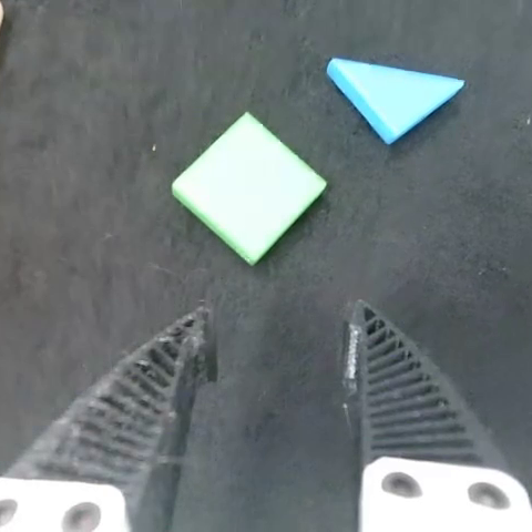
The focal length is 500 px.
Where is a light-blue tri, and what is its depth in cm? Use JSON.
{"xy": [396, 91], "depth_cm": 17.1}
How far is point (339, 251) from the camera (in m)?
0.166
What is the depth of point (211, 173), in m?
0.157
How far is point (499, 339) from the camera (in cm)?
16.7
